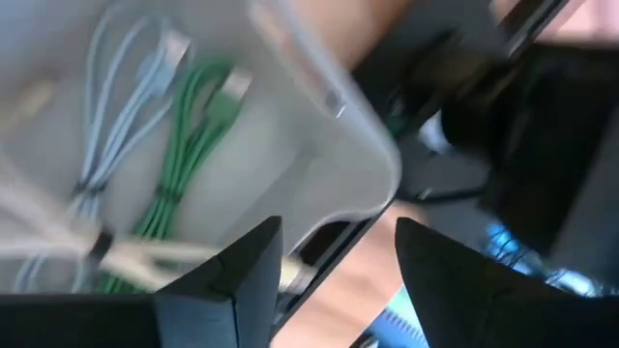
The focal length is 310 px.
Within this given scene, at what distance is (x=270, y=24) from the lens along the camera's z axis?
172 mm

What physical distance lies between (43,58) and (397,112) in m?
0.182

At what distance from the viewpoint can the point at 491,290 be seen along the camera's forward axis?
61mm

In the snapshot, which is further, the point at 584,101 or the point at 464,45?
the point at 464,45

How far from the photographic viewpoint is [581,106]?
94 millimetres

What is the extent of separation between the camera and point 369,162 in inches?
6.07

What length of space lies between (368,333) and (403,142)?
23.8 cm

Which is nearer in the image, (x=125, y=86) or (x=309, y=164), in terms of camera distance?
(x=125, y=86)

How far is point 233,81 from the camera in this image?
0.166 m

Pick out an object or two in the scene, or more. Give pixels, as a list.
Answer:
- green cable (189, 164)

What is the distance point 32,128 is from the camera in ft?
0.486

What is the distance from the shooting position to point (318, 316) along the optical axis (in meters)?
0.294

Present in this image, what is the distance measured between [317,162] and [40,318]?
164 mm

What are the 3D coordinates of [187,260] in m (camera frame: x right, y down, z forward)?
(-0.074, 0.050, 0.189)

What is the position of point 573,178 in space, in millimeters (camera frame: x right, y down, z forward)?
(79, 1, 96)

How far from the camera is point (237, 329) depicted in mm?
63

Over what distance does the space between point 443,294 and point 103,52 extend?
0.172 m

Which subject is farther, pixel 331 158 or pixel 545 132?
pixel 331 158
